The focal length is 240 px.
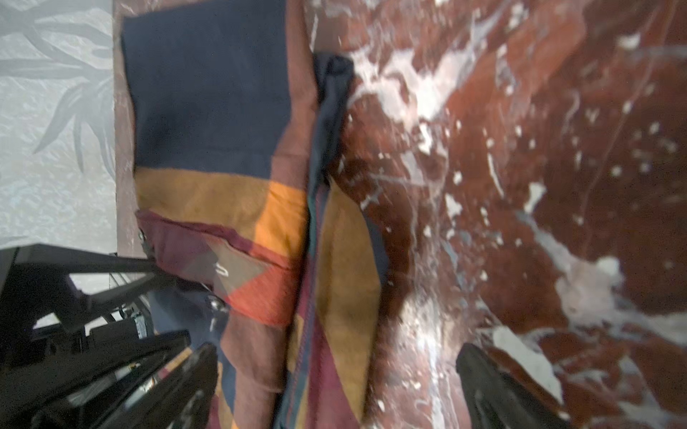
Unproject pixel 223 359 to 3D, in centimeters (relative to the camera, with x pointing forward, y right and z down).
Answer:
(15.4, -7.1, 8.5)

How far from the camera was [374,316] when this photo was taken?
114 millimetres

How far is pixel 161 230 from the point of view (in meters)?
0.172

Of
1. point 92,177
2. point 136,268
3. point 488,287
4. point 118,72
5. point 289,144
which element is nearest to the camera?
point 488,287

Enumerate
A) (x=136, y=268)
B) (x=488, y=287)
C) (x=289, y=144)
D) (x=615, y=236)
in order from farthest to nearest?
(x=136, y=268)
(x=289, y=144)
(x=488, y=287)
(x=615, y=236)

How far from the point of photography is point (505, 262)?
0.317 feet

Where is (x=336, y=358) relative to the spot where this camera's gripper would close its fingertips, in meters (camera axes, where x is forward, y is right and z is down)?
(0.026, 0.002, 0.016)

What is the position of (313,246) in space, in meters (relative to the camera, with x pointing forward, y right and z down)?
(0.128, -0.011, 0.015)

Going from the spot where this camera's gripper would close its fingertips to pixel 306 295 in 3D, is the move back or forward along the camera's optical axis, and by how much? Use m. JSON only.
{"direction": "forward", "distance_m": 0.043}

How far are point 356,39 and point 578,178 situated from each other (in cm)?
12.0

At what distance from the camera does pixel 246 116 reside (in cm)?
14.3

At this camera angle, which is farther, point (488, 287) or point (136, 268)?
point (136, 268)

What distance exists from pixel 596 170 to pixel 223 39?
0.181m

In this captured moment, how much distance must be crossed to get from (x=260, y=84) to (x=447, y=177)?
0.366 ft

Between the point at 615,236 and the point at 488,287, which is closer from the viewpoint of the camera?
the point at 615,236

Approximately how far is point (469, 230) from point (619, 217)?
4.3 cm

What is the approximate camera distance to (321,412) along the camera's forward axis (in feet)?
0.418

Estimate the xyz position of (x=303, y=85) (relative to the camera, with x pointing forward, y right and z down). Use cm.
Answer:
(13.0, -1.7, -6.6)

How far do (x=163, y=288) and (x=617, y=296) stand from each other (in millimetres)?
256

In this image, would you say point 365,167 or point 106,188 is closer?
point 365,167

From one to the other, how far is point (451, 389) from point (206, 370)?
0.105 metres

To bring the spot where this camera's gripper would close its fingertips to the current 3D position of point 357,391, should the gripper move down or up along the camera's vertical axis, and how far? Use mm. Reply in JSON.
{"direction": "down", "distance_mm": 32}

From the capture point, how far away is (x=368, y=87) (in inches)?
5.17

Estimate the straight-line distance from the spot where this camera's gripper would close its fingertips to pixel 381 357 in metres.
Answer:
0.052

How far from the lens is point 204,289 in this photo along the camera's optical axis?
0.161 m

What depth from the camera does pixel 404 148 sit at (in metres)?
0.121

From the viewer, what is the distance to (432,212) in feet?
0.372
